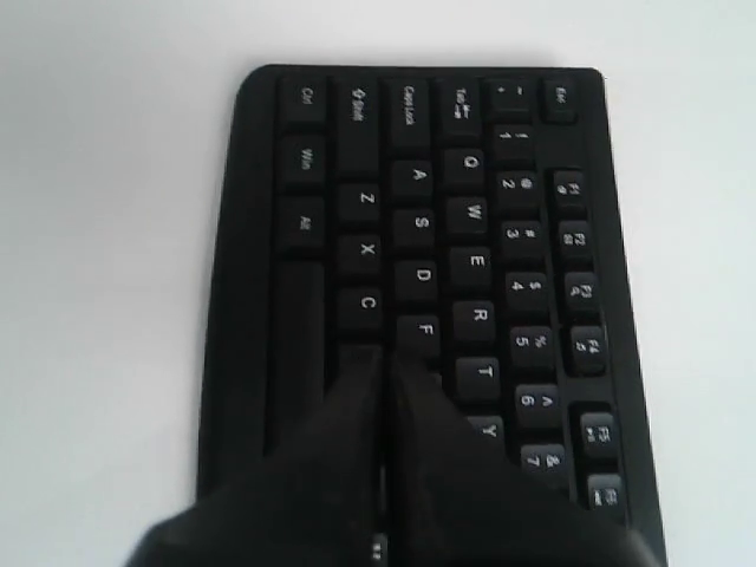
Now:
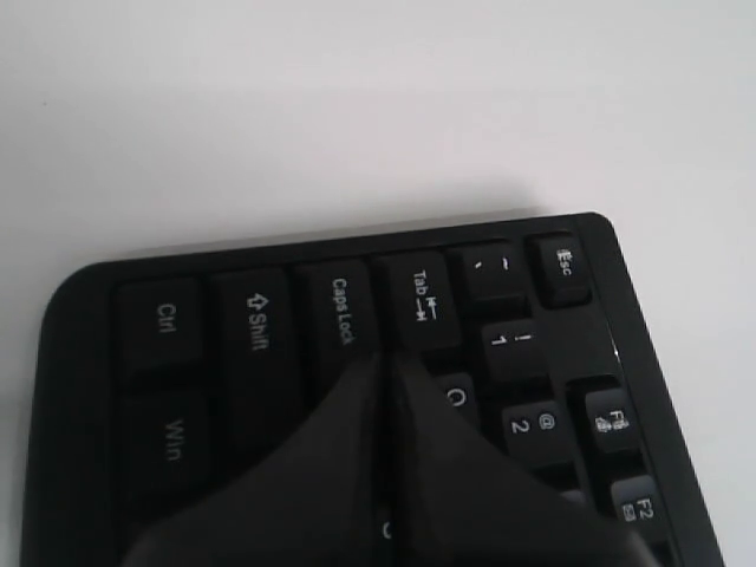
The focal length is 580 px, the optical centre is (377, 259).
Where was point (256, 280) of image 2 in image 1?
[360, 82]
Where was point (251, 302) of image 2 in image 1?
[355, 93]
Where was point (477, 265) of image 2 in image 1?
[500, 89]
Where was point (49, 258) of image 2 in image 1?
[240, 66]
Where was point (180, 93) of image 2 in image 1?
out of view
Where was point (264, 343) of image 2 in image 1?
[360, 117]
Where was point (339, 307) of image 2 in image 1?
[407, 103]
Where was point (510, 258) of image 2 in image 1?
[524, 88]
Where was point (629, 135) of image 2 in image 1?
[644, 27]
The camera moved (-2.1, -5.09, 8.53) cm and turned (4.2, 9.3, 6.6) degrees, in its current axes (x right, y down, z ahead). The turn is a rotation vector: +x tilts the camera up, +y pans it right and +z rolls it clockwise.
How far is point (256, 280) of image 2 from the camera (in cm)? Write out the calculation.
Match in image 1: (360, 82)
Lens distortion: small
Corrected for the turn = (360, 82) rotated by (-4.2, -9.3, -6.6) degrees = (248, 133)
Disparity in y = 133 - 280 = -147 px
Pixels from centre = 133 - 259 = -126 px
Depth = (focal length * move down - pixels from centre * move ahead) / disparity = (580 * (-5.09) - (-126) * 8.53) / (-147) = (-2952.2 - (-1074.78)) / (-147) = -1877.42 / (-147) = 12.8 cm
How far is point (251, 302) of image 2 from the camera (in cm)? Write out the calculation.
Match in image 1: (355, 93)
Lens distortion: small
Corrected for the turn = (355, 93) rotated by (-4.2, -9.3, -6.6) degrees = (244, 144)
Disparity in y = 144 - 302 = -158 px
Pixels from centre = 144 - 259 = -115 px
Depth = (focal length * move down - pixels from centre * move ahead) / disparity = (580 * (-5.09) - (-115) * 8.53) / (-158) = (-2952.2 - (-980.95)) / (-158) = -1971.25 / (-158) = 12.5 cm
